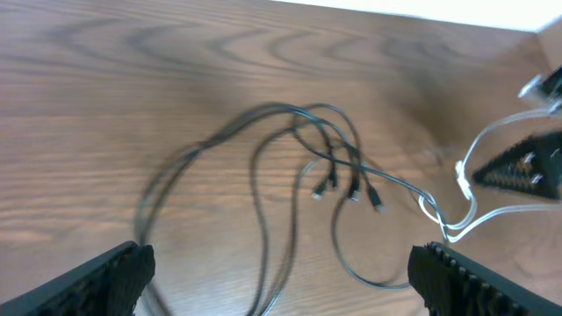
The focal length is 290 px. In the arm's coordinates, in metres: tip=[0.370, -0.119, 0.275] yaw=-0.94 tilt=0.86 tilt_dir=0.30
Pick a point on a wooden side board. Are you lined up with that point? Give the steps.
Wooden side board: pixel (129, 74)
Spot straight below the gripper: (201, 258)
Gap right in the image ~ -0.118 m
Gap up in the image ~ 0.234 m
Image right, in the arm's axes = (cos(yaw), sin(yaw)) = (cos(-0.94), sin(-0.94)) = (0.590, -0.808)
Image up, in the arm's axes = (-sin(yaw), cos(yaw)) = (0.808, 0.590)
Move = gap right * image right + gap up * image up = -0.118 * (0.590, -0.808) + 0.234 * (0.808, 0.590) = (0.119, 0.233) m
Goal = tip + move = (0.370, -0.119) + (0.119, 0.233) = (0.489, 0.114) m
Distance to move = sqrt(0.119**2 + 0.233**2) = 0.262 m
Lined up (within 0.02 m)? 0.262 >= 0.02, so no
